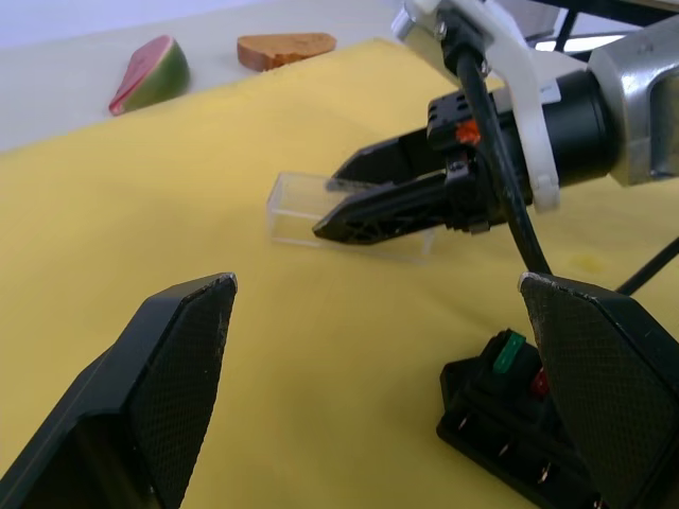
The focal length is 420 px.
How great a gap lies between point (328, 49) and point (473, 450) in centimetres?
45.7

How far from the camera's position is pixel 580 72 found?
7.00 inches

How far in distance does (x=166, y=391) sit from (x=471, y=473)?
133mm

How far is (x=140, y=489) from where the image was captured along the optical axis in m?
0.061

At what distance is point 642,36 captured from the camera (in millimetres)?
161

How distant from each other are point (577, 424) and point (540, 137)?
121 mm

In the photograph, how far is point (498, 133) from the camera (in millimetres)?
145

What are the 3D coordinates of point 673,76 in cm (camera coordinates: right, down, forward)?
(12.3, -6.5, 15.1)

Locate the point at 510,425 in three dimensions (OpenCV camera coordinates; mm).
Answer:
(61, 61, 148)

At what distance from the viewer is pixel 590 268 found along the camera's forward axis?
22.3 centimetres

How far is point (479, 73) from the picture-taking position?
0.148m

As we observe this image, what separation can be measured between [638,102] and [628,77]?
0.033 ft

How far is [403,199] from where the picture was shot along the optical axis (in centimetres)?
18.5

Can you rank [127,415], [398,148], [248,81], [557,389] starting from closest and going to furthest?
1. [127,415]
2. [557,389]
3. [398,148]
4. [248,81]

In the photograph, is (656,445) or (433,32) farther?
(433,32)

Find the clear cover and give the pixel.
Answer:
[299,205]

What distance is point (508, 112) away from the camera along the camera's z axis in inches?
6.74
